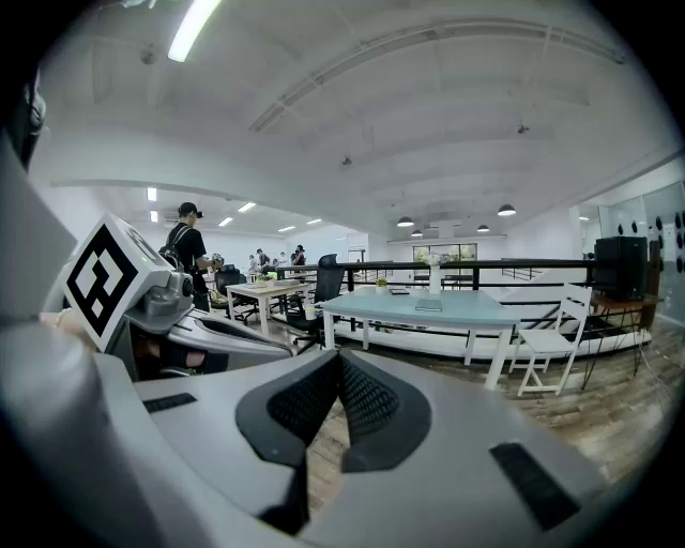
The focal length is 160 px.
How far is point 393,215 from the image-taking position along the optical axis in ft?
19.91

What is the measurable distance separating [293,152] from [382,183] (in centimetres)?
273.7

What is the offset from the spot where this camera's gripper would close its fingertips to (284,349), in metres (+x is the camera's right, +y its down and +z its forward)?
(-0.045, 0.017, 0.026)

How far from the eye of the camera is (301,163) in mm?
3015

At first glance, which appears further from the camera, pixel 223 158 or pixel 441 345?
pixel 223 158

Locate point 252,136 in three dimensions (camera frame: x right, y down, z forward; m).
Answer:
(-1.581, -2.369, 2.125)

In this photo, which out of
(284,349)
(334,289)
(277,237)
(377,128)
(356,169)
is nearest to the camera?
(284,349)

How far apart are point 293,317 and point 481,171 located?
5702mm

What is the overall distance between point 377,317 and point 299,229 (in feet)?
19.01

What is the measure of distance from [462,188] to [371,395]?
6267 mm

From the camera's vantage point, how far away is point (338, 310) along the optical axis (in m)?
1.07

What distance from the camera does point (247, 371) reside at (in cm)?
6.5

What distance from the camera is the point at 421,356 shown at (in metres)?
1.53

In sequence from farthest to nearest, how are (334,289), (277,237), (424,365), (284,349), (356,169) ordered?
(277,237), (356,169), (334,289), (424,365), (284,349)

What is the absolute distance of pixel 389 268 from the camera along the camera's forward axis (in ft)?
5.86

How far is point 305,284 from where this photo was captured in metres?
2.36

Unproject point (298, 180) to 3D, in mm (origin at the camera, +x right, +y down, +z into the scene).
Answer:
(-929, -1916, 3073)

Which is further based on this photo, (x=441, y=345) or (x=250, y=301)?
(x=250, y=301)

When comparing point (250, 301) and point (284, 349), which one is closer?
point (284, 349)

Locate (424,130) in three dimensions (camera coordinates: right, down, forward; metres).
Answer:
(1.649, -2.859, 2.439)

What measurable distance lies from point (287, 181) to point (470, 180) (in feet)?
16.60

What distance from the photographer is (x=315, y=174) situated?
3.36 meters

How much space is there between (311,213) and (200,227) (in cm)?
383.9

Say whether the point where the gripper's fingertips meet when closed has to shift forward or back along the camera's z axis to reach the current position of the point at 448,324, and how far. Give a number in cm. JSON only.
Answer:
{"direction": "forward", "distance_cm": 62.7}

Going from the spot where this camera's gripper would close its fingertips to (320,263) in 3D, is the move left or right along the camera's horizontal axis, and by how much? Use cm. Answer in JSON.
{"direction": "left", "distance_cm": 28.0}

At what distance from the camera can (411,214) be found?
6014 millimetres

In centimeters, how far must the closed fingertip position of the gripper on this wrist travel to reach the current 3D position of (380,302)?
106.5
